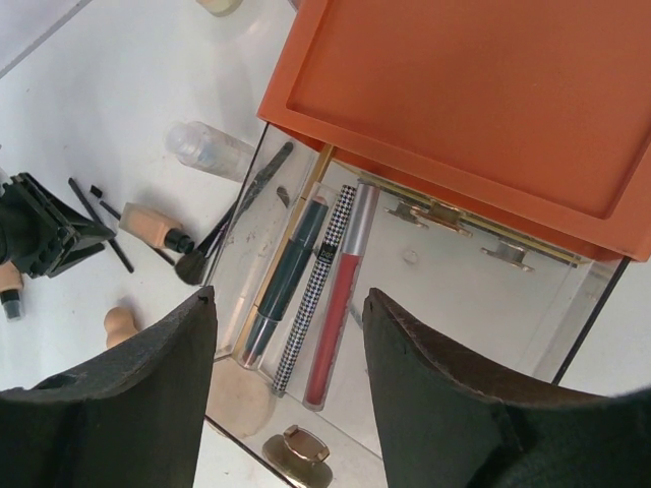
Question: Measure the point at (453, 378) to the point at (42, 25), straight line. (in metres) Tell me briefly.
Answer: Straight line: 0.782m.

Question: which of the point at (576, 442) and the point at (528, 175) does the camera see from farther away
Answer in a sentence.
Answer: The point at (528, 175) is farther.

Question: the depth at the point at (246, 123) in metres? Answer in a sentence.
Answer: It's about 0.468m away.

